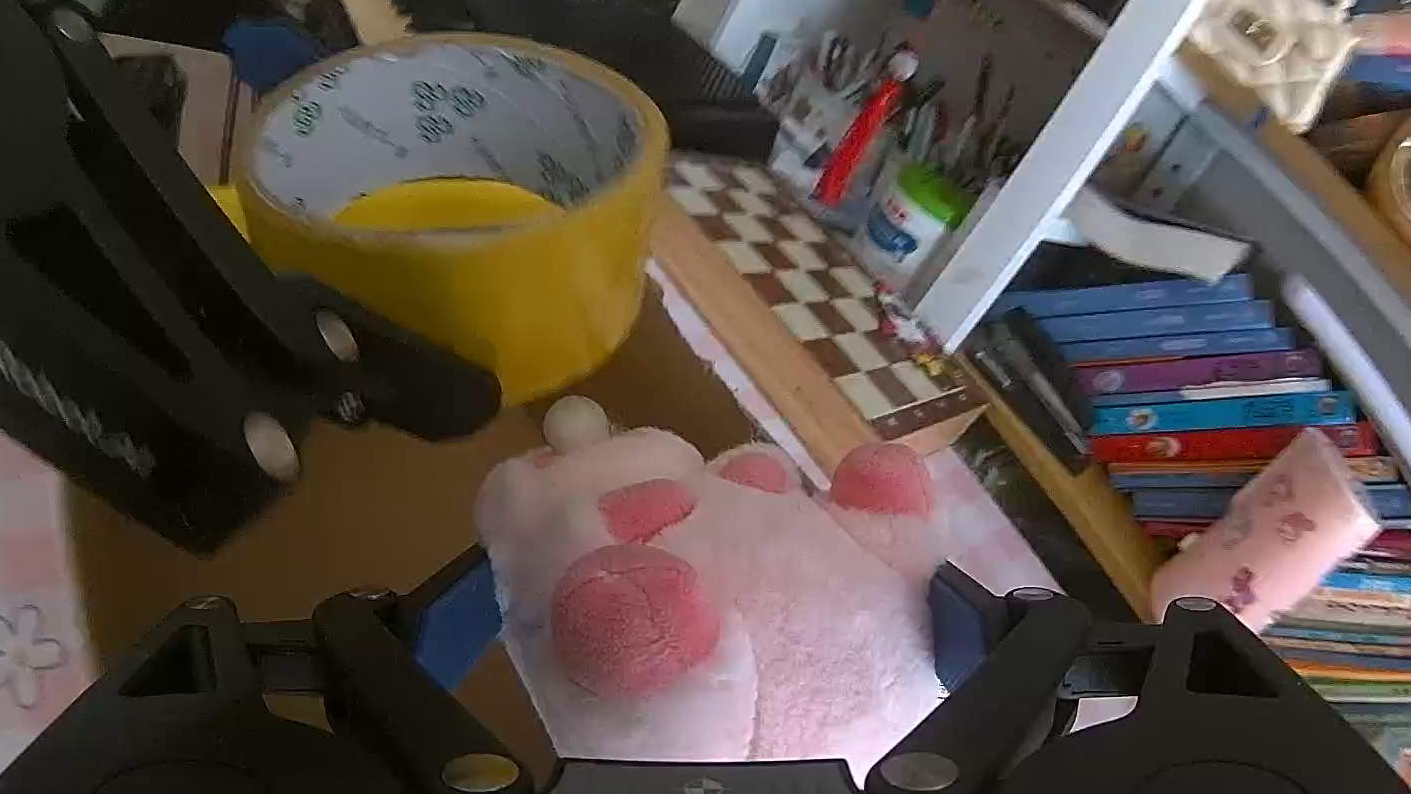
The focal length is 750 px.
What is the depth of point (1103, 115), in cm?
41.0
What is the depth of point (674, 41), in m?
0.708
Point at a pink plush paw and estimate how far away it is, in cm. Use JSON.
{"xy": [634, 618], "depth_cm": 8.6}
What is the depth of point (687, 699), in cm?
8.9
